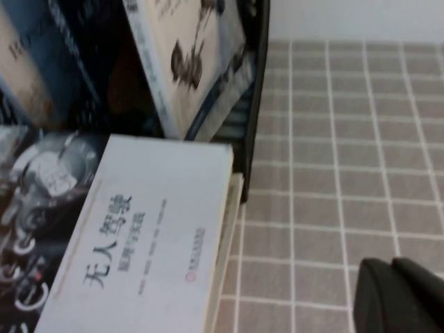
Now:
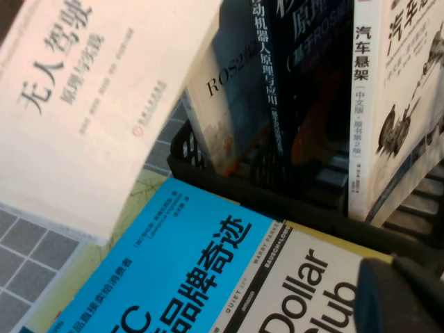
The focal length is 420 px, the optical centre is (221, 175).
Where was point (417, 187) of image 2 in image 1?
[226, 119]
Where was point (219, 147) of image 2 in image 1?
[39, 110]
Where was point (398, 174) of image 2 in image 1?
[204, 108]
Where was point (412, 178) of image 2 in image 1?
[219, 111]
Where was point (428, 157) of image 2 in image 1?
[229, 93]
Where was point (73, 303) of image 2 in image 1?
out of view
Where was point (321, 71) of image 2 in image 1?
[118, 23]
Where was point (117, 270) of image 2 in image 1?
out of view
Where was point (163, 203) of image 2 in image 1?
out of view
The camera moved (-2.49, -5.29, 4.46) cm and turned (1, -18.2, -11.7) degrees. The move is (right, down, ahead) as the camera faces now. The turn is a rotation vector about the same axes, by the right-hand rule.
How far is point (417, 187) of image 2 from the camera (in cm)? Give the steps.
In image 1: (226, 119)
Lens distortion: small
Corrected for the turn = (226, 119) rotated by (-1, 18.2, 11.7) degrees = (375, 140)
Disparity in y = 140 - 187 = -47 px
Pixels from centre = 140 - 175 = -35 px
Depth = (focal length * move down - pixels from centre * move ahead) / disparity = (420 * (-5.29) - (-35) * 4.46) / (-47) = (-2221.8 - (-156.1)) / (-47) = -2065.7 / (-47) = 44.0 cm
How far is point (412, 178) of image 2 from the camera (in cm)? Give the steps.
In image 1: (219, 111)
Lens distortion: small
Corrected for the turn = (219, 111) rotated by (-1, 18.2, 11.7) degrees = (369, 130)
Disparity in y = 130 - 178 = -48 px
Pixels from centre = 130 - 175 = -45 px
Depth = (focal length * move down - pixels from centre * move ahead) / disparity = (420 * (-5.29) - (-45) * 4.46) / (-48) = (-2221.8 - (-200.7)) / (-48) = -2021.1 / (-48) = 42.1 cm
